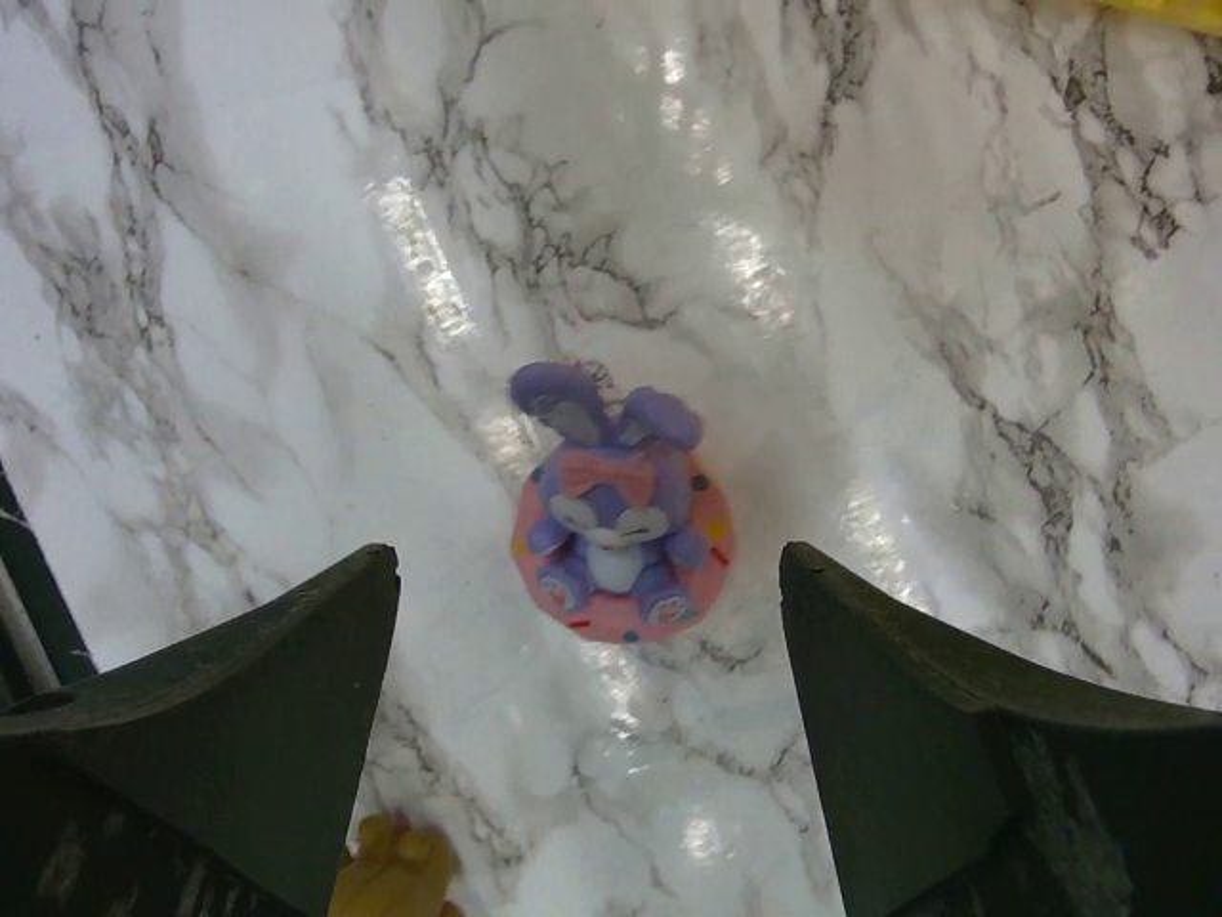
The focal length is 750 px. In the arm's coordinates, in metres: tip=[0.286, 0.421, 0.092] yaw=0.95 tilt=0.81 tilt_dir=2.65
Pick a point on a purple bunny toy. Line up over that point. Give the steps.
Purple bunny toy: at (613, 533)
Spot straight below the gripper: (608, 535)
Error right in the image ≈ 0.001 m
Error up in the image ≈ 0.001 m
Image right, in the arm's axes = (cos(yaw), sin(yaw)) = (cos(0.95), sin(0.95)) = (0.582, 0.813)
Image up, in the arm's axes = (-sin(yaw), cos(yaw)) = (-0.813, 0.582)
Move = error right · image right + error up · image up = 0.001 · (0.582, 0.813) + 0.001 · (-0.813, 0.582) = (0.000, 0.001) m
Goal = tip + move = (0.286, 0.421) + (0.000, 0.001) = (0.286, 0.422) m
Distance to move = √(0.000² + 0.001²) = 0.001 m
Lined up to begin with (within 0.02 m)? 0.001 < 0.02, so yes
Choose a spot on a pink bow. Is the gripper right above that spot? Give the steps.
Pink bow: at (583, 469)
Spot straight below the gripper: (608, 535)
Error right in the image ≈ -0.004 m
Error up in the image ≈ 0.017 m
Image right, in the arm's axes = (cos(yaw), sin(yaw)) = (cos(0.95), sin(0.95)) = (0.582, 0.813)
Image up, in the arm's axes = (-sin(yaw), cos(yaw)) = (-0.813, 0.582)
Move = error right · image right + error up · image up = -0.004 · (0.582, 0.813) + 0.017 · (-0.813, 0.582) = (-0.016, 0.007) m
Goal = tip + move = (0.286, 0.421) + (-0.016, 0.007) = (0.270, 0.428) m
Distance to move = √((-0.016)² + 0.007²) = 0.017 m
Lined up (within 0.02 m)? 0.017 < 0.02, so yes
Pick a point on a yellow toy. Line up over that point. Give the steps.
Yellow toy: at (401, 874)
Spot straight below the gripper: (608, 535)
Error right in the image ≈ -0.065 m
Error up in the image ≈ -0.105 m
Image right, in the arm's axes = (cos(yaw), sin(yaw)) = (cos(0.95), sin(0.95)) = (0.582, 0.813)
Image up, in the arm's axes = (-sin(yaw), cos(yaw)) = (-0.813, 0.582)
Move = error right · image right + error up · image up = -0.065 · (0.582, 0.813) + (-0.105) · (-0.813, 0.582) = (0.048, -0.114) m
Goal = tip + move = (0.286, 0.421) + (0.048, -0.114) = (0.334, 0.307) m
Distance to move = √(0.048² + (-0.114)²) = 0.124 m
Lined up to begin with (within 0.02 m)? 0.124 ≥ 0.02, so no
